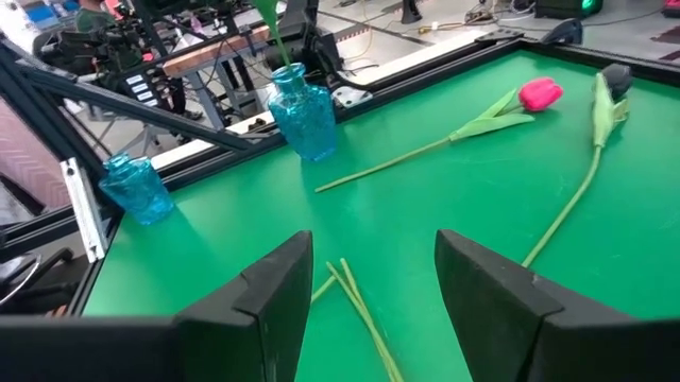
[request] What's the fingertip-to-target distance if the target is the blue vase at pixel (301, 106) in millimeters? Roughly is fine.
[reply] 366 mm.
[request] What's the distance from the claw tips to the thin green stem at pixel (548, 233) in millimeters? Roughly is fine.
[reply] 241 mm.
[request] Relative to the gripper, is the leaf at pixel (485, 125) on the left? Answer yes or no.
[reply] No.
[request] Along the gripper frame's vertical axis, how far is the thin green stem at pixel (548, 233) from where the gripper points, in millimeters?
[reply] Down: 80 mm.
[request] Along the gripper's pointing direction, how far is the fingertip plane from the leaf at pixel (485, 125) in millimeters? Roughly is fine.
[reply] 326 mm.
